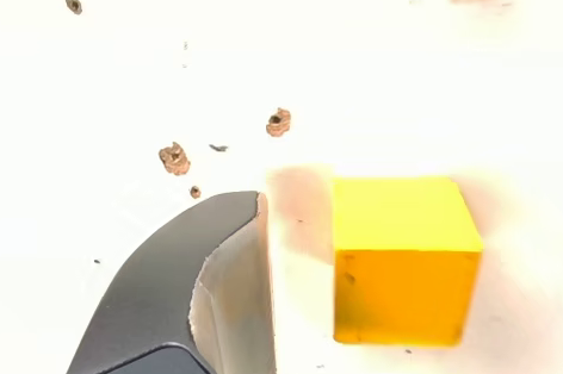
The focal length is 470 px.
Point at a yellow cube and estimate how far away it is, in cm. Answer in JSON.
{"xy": [404, 234], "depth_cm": 13.3}
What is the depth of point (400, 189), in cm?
15.1
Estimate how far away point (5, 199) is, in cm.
18.6
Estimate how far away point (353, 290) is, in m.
0.137
